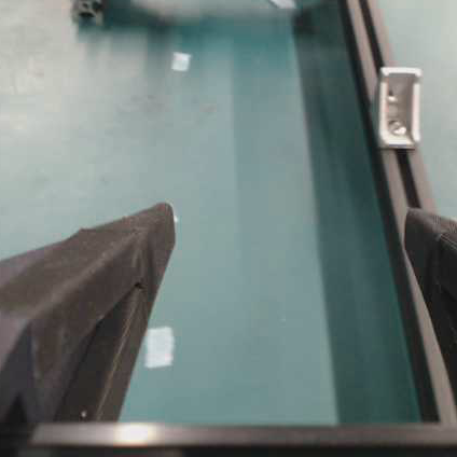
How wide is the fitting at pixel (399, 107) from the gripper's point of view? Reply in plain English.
Edge to edge, the fitting at pixel (399, 107) spans 2.1 centimetres.
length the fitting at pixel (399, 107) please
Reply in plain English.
At full length, the fitting at pixel (399, 107) measures close to 3.9 centimetres.
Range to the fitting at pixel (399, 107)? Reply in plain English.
The fitting at pixel (399, 107) sits 33.8 centimetres from the camera.
